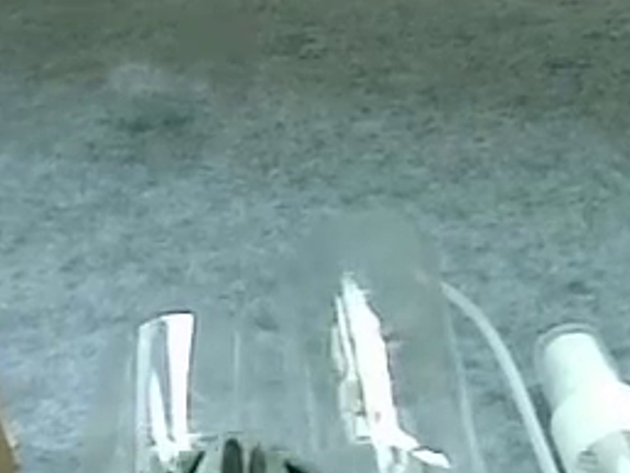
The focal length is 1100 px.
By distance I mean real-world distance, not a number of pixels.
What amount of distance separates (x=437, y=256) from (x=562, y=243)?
0.037 metres

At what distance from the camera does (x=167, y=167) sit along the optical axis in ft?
1.258

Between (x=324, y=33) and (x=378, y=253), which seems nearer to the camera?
(x=378, y=253)

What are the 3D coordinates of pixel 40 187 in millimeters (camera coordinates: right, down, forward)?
(-95, -17, 384)

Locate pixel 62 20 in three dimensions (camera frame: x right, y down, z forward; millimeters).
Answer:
(-111, -95, 489)

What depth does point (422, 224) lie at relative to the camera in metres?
0.338

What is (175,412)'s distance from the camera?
246mm

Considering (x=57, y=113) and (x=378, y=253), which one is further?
(x=57, y=113)

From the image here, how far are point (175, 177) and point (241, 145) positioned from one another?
27 mm

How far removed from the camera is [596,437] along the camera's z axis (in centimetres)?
23.8

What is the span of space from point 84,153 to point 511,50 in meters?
0.162

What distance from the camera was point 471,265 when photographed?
0.320 meters

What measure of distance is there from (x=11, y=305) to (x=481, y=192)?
0.149m

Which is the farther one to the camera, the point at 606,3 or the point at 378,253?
the point at 606,3

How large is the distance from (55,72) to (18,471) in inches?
8.47

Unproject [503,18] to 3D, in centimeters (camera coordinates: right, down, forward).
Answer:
(7.4, -8.6, 43.5)

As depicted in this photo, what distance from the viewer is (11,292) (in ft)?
1.115

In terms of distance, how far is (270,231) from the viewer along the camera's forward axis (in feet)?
1.136

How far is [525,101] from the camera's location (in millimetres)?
385

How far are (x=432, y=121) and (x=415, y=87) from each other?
0.025m

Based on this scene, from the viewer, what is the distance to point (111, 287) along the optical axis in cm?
33.4
